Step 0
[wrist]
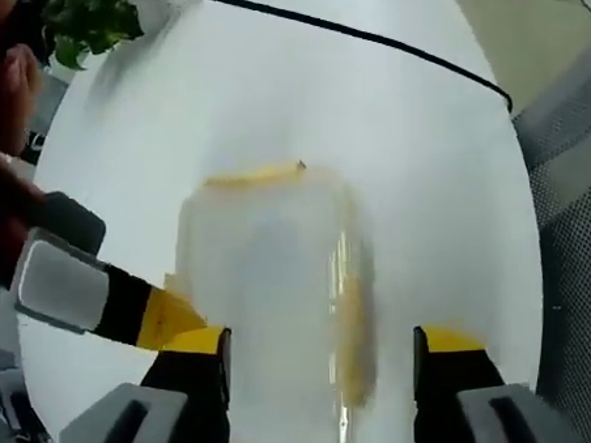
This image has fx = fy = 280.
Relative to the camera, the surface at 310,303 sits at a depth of 199 mm.
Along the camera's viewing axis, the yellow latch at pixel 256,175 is 244 mm out.
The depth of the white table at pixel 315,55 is 256 mm.
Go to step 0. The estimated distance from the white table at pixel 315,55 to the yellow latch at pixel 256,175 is 145 mm.
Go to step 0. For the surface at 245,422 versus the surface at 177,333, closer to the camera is the surface at 177,333.
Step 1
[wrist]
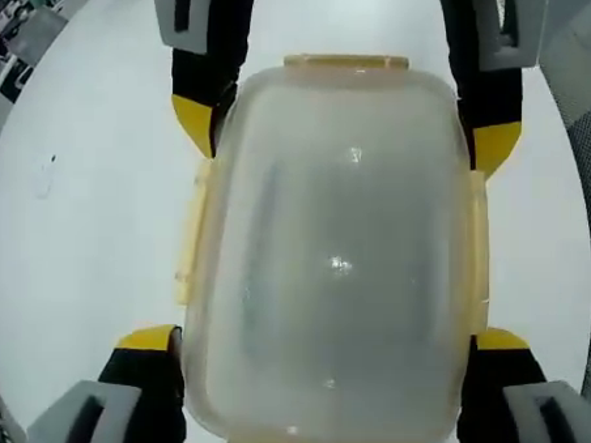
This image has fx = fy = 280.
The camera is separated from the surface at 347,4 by 226 mm.
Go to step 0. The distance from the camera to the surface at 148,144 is 329 mm.
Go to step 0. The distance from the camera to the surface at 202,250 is 248 mm.
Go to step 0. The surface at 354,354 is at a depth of 179 mm.
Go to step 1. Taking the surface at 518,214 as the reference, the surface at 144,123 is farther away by 89 mm.
